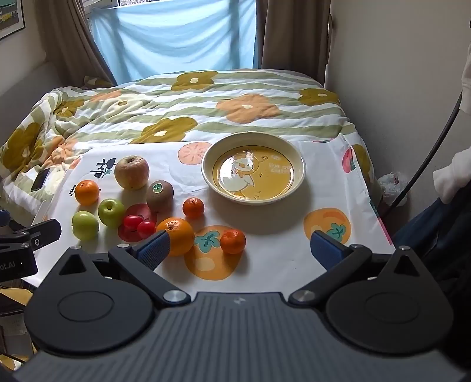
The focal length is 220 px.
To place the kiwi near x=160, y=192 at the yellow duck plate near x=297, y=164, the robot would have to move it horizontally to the right in the image.
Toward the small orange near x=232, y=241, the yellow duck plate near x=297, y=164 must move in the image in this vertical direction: down.
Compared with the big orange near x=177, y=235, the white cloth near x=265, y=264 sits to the right in the photo.
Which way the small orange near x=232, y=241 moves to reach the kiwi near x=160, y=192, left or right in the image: left.
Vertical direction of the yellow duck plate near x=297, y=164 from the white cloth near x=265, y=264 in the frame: up
